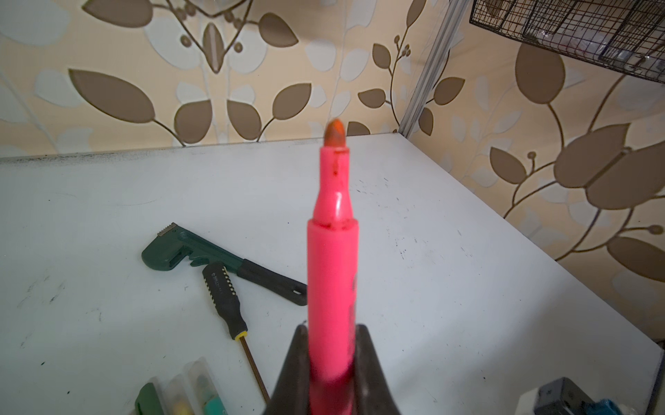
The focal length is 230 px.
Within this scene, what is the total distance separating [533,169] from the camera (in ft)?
1.815

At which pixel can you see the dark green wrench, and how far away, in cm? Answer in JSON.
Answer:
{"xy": [187, 251], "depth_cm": 30.6}

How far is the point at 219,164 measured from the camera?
0.470 meters

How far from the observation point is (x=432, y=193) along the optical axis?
57.0cm

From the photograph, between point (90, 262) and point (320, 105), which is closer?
point (90, 262)

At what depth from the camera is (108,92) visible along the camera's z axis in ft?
1.304

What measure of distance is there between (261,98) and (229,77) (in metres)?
0.075

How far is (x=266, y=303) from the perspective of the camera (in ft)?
0.973

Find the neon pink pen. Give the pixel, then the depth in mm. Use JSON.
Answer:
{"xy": [333, 269], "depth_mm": 61}

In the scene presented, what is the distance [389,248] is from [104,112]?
21.81 inches

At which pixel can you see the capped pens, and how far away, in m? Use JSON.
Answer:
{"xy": [201, 384], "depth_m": 0.229}

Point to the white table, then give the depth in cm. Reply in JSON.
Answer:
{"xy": [468, 269], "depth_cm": 42.0}

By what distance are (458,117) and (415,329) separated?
0.599 meters

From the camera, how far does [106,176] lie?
1.271ft

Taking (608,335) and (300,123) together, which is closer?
(608,335)

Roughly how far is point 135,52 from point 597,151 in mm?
867

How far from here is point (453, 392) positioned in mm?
274

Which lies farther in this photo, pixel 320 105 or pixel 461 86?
pixel 461 86

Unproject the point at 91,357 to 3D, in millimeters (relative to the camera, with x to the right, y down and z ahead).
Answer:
(-235, 137, 226)

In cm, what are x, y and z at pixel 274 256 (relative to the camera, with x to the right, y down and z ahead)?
(-8.7, 6.9, 34.9)

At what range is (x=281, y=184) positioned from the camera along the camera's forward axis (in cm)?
46.8
